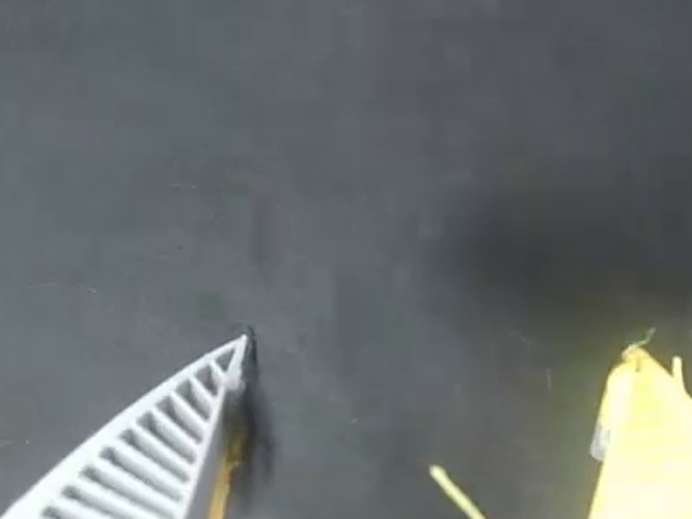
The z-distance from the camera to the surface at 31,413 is 19.9 centimeters.
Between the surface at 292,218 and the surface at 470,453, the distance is 6.1 centimeters.
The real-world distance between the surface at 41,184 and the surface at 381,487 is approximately 10.6 centimeters.
